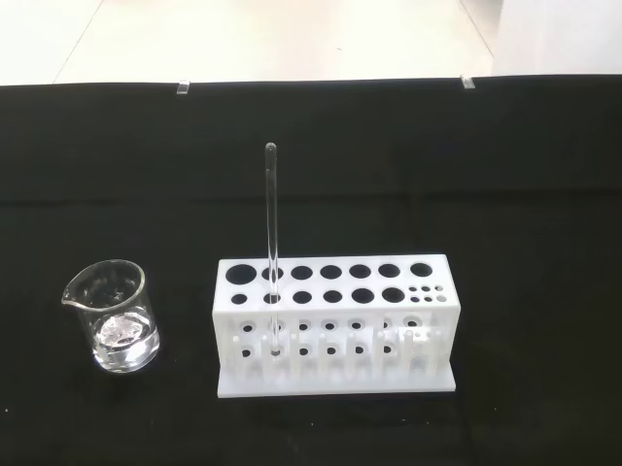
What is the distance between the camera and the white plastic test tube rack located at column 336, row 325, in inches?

Around 22.3 inches.

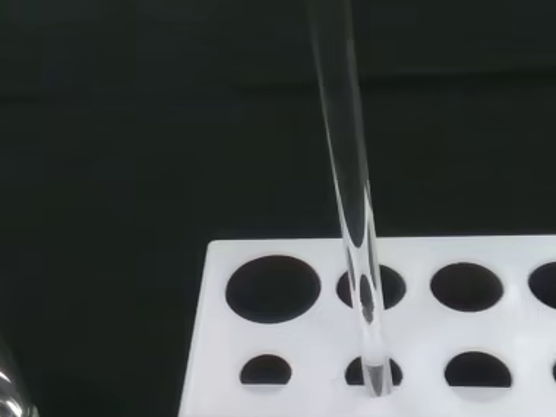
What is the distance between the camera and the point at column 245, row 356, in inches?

Around 10.4 inches.

